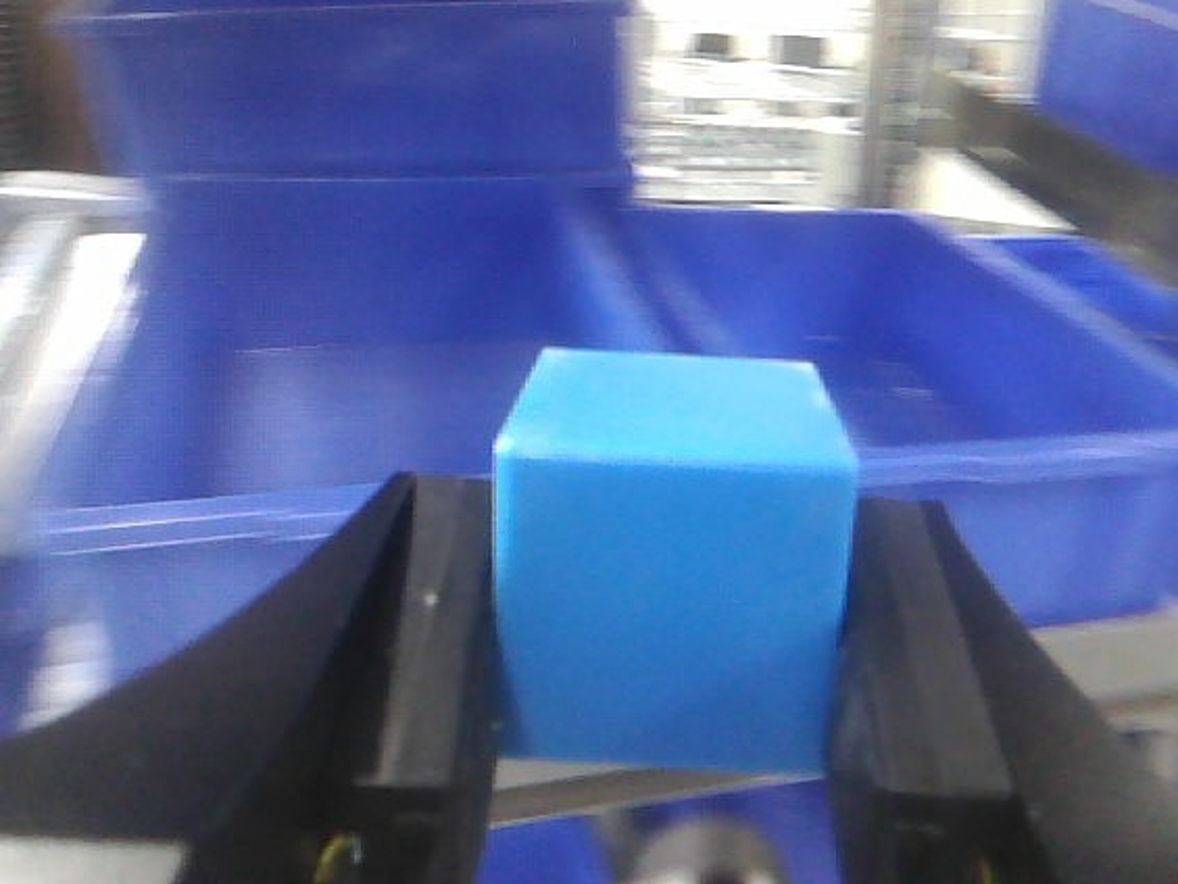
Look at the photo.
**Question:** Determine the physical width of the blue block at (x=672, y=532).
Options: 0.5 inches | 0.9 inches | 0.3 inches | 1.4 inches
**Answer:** 1.4 inches

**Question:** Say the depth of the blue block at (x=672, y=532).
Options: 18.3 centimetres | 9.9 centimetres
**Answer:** 9.9 centimetres

